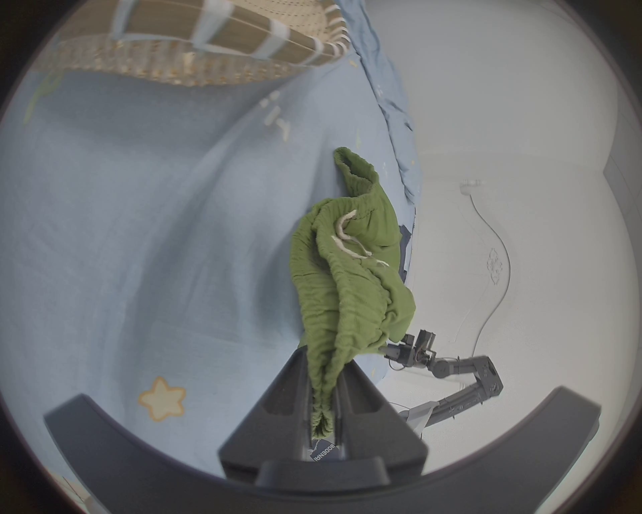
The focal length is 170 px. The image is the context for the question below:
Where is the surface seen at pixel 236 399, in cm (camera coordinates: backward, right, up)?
(-11.7, -7.5, -12.6)

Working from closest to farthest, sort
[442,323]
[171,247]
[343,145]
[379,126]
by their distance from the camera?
[171,247]
[343,145]
[379,126]
[442,323]

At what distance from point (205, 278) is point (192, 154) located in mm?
81

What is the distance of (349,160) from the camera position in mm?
219

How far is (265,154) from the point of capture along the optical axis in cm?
13.2

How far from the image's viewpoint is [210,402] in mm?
97

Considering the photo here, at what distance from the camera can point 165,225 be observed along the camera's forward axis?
0.08 meters

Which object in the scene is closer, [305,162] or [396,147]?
[305,162]

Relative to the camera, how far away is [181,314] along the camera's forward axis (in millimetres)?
88

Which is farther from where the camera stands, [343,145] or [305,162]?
[343,145]

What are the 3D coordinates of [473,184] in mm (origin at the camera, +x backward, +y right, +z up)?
(-1019, 1197, 575)

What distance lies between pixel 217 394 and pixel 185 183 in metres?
0.16

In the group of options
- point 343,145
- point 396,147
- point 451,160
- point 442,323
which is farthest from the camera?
point 451,160

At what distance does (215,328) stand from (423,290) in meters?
1.11

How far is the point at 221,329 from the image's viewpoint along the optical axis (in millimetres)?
112

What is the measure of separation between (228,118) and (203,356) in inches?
6.84

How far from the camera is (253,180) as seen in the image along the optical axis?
0.414 feet

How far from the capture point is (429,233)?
3.527 ft

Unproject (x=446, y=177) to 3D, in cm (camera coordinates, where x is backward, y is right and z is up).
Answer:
(-120.2, 107.1, 68.4)

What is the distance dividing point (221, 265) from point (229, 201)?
4.6 centimetres

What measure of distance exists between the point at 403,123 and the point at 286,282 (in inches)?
29.97

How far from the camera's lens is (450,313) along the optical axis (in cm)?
81.4

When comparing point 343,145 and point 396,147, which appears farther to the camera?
point 396,147
